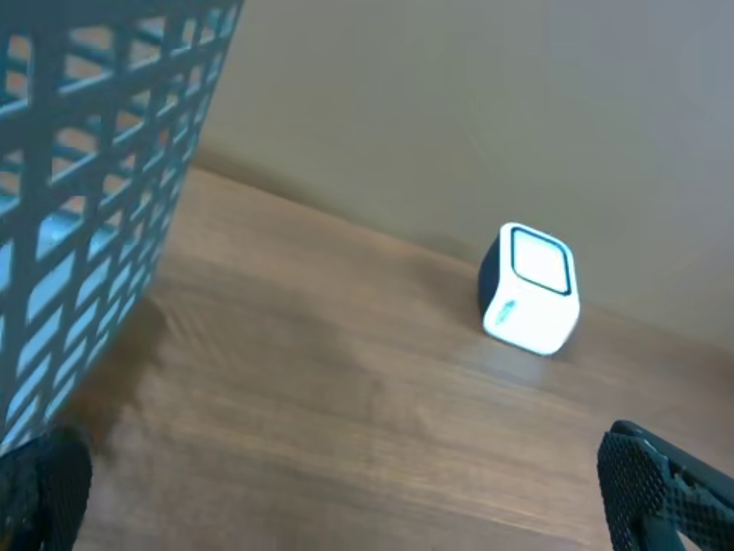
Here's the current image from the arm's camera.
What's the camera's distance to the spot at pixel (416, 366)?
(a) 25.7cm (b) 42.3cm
b
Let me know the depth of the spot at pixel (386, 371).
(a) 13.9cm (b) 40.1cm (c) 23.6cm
b
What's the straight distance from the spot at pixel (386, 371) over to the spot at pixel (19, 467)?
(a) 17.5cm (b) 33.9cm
b
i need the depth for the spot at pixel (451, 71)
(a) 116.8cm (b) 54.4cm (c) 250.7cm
b
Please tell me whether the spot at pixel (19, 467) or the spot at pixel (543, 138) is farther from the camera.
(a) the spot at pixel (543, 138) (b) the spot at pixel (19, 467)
a
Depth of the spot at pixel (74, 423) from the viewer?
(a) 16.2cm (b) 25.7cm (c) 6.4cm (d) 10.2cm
b
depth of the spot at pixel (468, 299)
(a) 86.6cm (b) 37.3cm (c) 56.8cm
c
